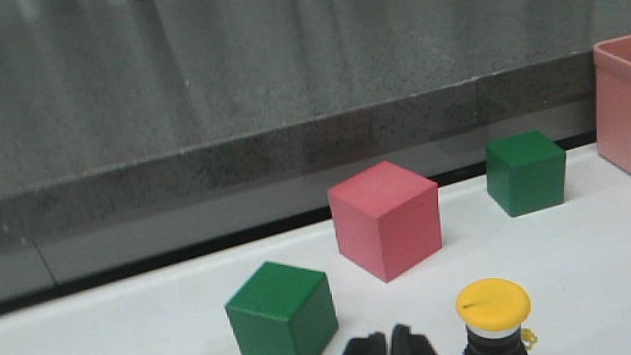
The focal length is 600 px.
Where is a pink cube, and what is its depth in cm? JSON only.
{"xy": [383, 207], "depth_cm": 42.5}
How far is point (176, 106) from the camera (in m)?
0.531
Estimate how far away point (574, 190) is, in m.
0.517
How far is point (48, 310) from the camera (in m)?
0.473
